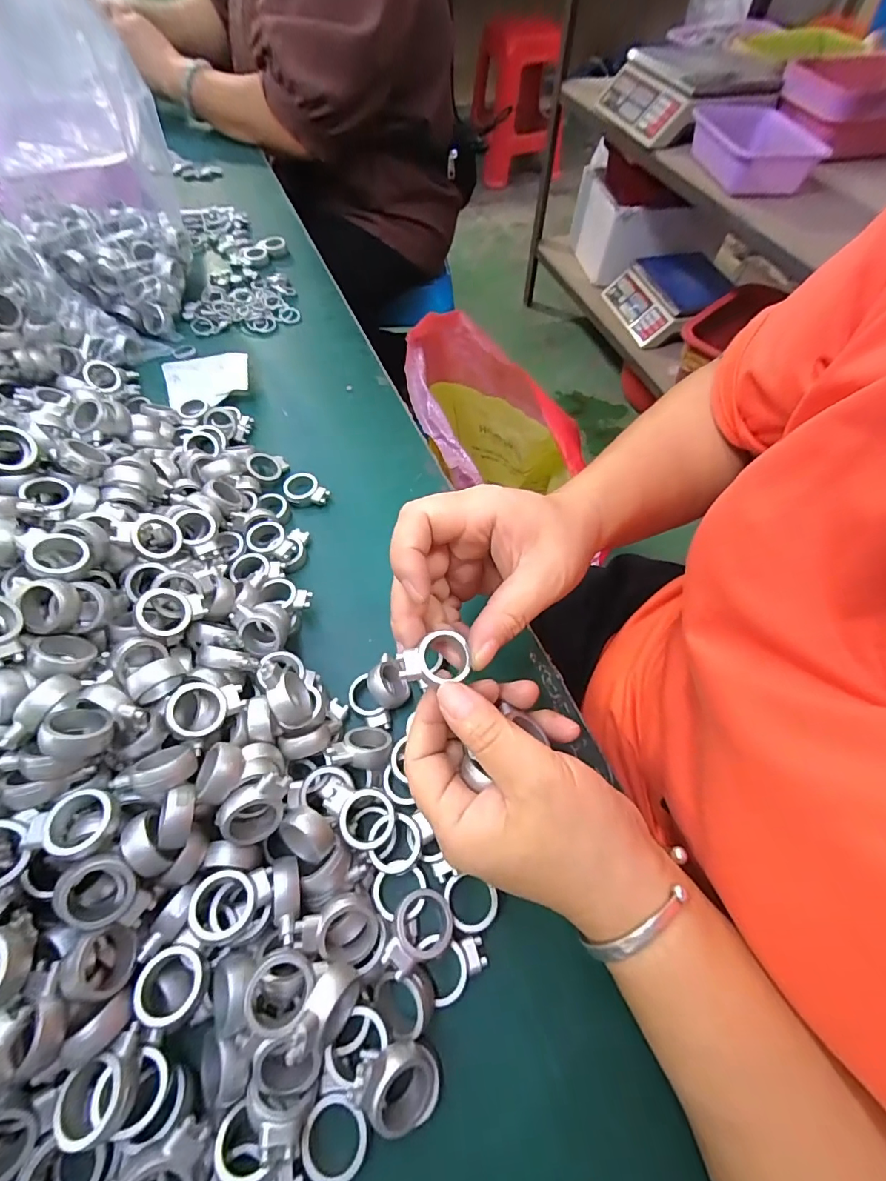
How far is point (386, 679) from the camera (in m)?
0.266
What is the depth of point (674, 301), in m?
1.277
